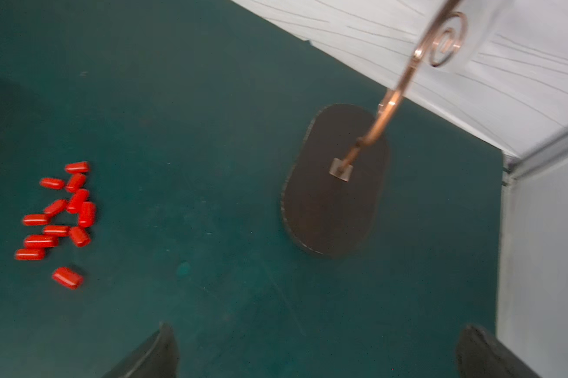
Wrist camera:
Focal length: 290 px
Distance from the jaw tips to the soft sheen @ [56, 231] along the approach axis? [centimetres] 19 centimetres
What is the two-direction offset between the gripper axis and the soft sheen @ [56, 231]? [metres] left: 0.27 metres / down: 0.09 metres
